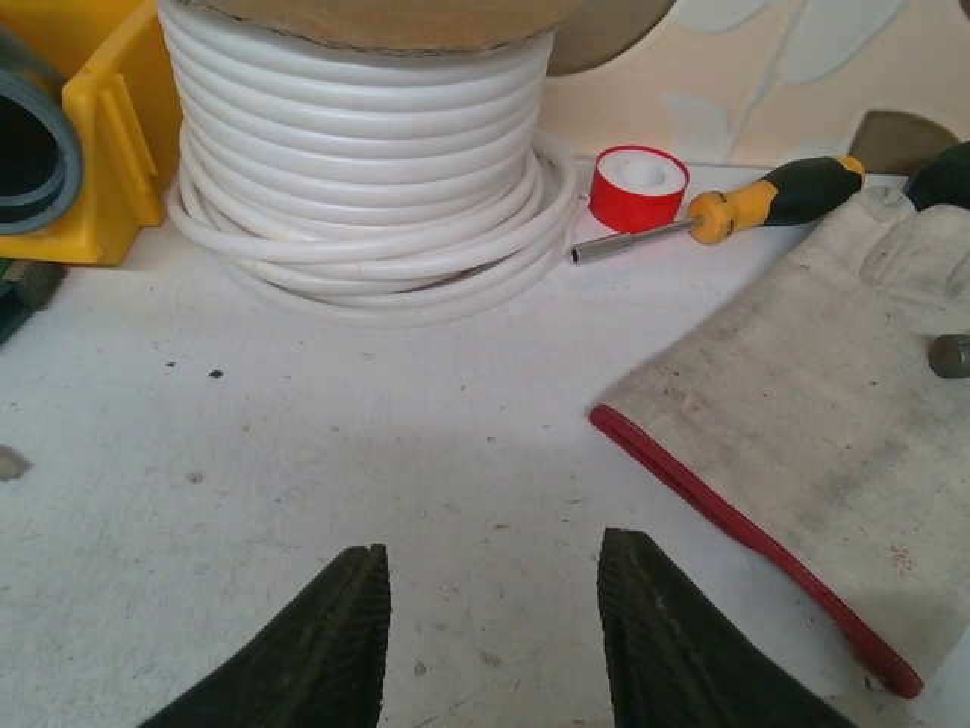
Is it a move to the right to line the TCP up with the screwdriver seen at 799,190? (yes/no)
Yes.
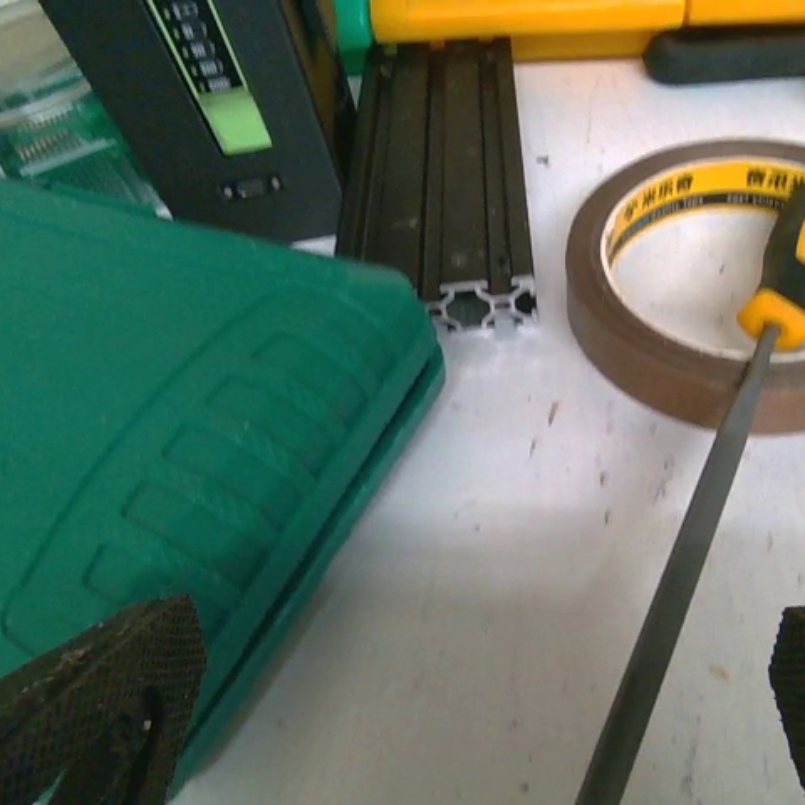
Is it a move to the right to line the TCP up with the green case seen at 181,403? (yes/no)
No.
